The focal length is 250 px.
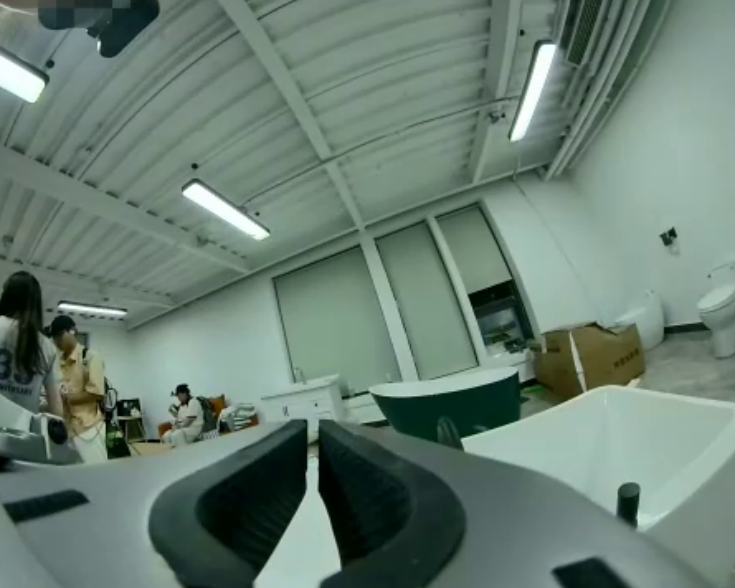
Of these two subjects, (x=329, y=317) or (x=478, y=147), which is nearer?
(x=478, y=147)

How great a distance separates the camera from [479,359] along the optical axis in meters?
3.13

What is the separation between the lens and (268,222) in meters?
2.93

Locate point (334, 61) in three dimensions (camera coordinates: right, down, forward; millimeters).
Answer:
(-149, -1646, 1391)

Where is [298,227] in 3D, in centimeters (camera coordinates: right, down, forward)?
(-93.6, -93.5, 328.9)

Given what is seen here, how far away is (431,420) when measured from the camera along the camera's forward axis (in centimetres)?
178.0

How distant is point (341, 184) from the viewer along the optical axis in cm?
252.1

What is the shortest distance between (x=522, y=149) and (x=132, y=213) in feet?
15.26

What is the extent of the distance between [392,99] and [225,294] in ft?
12.42

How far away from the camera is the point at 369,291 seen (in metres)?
3.60

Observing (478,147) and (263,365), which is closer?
(478,147)

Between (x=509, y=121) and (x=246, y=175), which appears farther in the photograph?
(x=509, y=121)

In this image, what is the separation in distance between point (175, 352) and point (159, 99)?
14.503ft

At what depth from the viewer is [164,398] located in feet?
12.17

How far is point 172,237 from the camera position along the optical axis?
2.16 meters

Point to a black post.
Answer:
(630, 502)

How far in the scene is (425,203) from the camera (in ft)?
11.82

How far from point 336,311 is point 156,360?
4009mm
